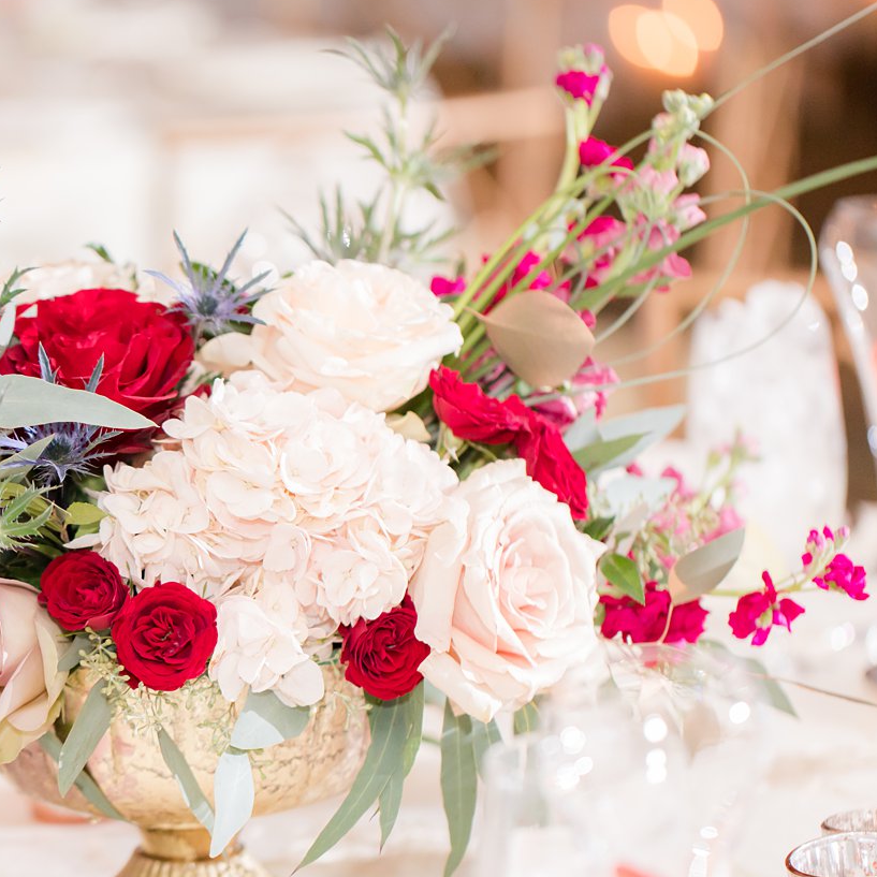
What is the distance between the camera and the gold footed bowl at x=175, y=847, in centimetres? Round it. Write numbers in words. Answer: one hundred three centimetres
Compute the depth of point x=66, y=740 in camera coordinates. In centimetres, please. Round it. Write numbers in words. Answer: ninety-five centimetres
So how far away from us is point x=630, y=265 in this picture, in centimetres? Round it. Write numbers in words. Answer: one hundred two centimetres
